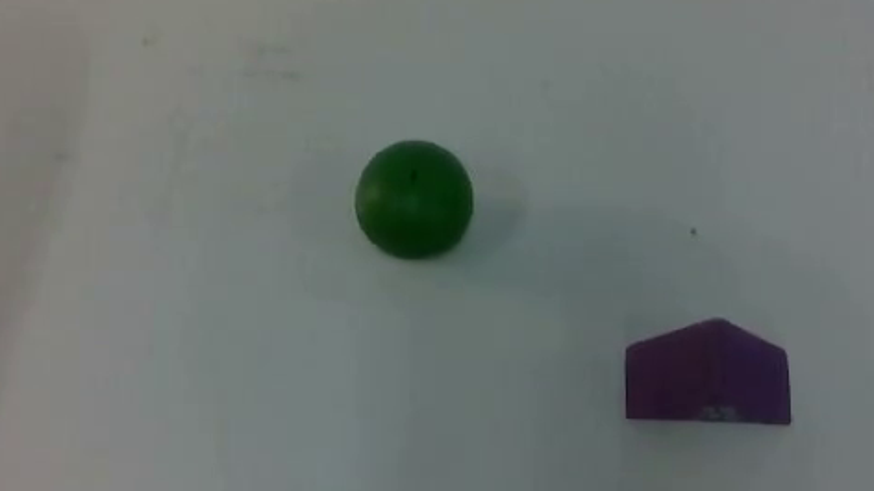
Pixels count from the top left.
**In this photo, which edge of the purple triangular block @ (708, 375) faces toward the green ball: right or left?**
left

**Would a line sliding down from the top of the photo reach the green ball before the purple triangular block @ (708, 375)?**
yes

**Listing them right to left as the camera sees them, which should I name first, the purple triangular block @ (708, 375) or the green ball?**
the purple triangular block

